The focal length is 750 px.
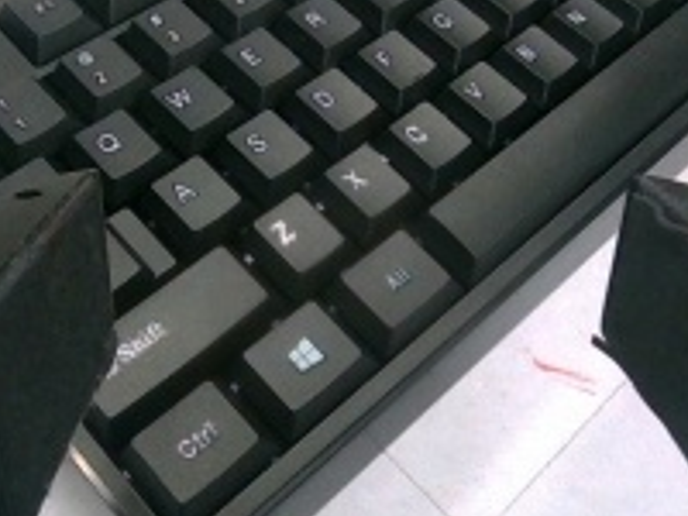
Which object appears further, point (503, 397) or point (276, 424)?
point (503, 397)

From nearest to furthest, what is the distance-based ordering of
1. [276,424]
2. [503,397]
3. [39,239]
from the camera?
[39,239]
[276,424]
[503,397]

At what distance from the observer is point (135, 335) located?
0.423 ft

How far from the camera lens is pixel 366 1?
17.7cm

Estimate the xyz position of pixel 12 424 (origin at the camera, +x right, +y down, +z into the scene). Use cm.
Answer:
(-3.5, 1.8, 7.6)

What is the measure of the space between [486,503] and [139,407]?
2.63 inches

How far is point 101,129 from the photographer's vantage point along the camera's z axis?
149mm

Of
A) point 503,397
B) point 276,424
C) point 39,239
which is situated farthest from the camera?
point 503,397

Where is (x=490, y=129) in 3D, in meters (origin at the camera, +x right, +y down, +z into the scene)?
(0.031, -0.028, 0.163)

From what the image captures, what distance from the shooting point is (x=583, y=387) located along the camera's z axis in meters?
0.15

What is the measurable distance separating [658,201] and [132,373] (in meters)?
0.09

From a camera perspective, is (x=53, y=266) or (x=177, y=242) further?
(x=177, y=242)

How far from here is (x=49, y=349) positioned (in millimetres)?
85

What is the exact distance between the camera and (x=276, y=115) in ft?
0.54

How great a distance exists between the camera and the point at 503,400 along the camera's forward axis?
151 millimetres

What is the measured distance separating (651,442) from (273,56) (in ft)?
0.37

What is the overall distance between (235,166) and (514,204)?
0.188ft

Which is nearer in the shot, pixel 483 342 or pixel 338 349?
pixel 338 349

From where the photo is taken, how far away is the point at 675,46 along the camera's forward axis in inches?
7.29

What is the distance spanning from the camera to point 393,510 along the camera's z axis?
0.449ft

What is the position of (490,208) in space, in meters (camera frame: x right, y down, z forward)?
(0.029, -0.010, 0.153)

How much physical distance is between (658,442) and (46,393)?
119 mm

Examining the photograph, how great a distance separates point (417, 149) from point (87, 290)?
0.270ft
